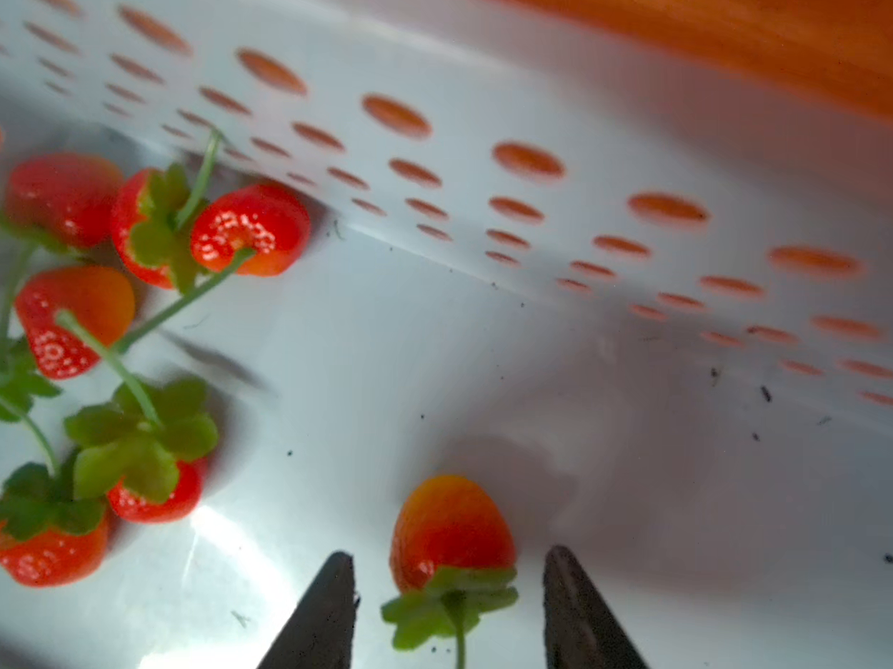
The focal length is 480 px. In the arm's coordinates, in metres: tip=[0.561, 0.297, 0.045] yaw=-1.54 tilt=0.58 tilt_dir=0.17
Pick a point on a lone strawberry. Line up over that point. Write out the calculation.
Lone strawberry: pixel (449, 522)
Spot straight below the gripper: (457, 571)
Offset right in the picture ≈ -0.002 m
Offset up in the picture ≈ 0.008 m
Picture right, in the arm's axes = (cos(yaw), sin(yaw)) = (cos(-1.54), sin(-1.54)) = (0.031, -1.000)
Picture up, in the arm's axes = (-sin(yaw), cos(yaw)) = (1.000, 0.031)
Move = offset right · picture right + offset up · picture up = -0.002 · (0.031, -1.000) + 0.008 · (1.000, 0.031) = (0.008, 0.002) m
Goal = tip + move = (0.561, 0.297) + (0.008, 0.002) = (0.569, 0.299) m
Distance to move = √(0.008² + 0.002²) = 0.008 m
Lined up before moving (within 0.02 m)? 0.008 < 0.02, so yes
